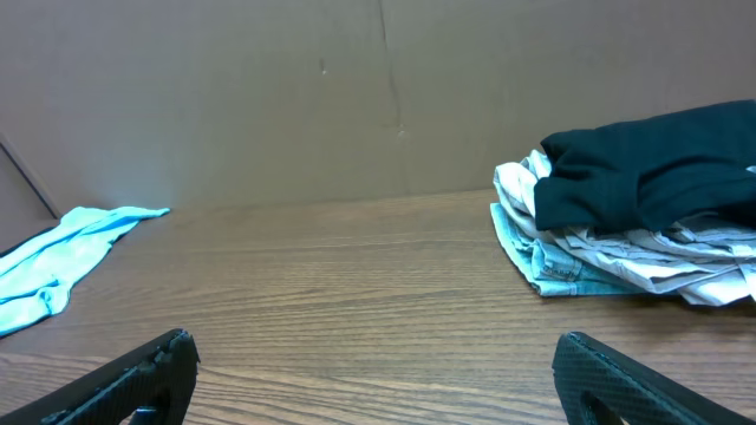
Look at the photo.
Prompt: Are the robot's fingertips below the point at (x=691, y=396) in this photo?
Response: No.

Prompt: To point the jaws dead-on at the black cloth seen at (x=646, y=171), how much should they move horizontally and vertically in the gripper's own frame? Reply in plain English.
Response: The sideways and vertical offset from the gripper's axis to the black cloth seen at (x=646, y=171) is 0.216 m right and 0.027 m down.

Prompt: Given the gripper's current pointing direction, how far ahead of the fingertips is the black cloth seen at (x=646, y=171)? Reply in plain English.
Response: The remaining forward travel before the fingers are even with the black cloth seen at (x=646, y=171) is 0.219 m.

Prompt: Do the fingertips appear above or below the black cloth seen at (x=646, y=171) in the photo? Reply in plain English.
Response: The fingertips appear below the black cloth seen at (x=646, y=171) in the photo.

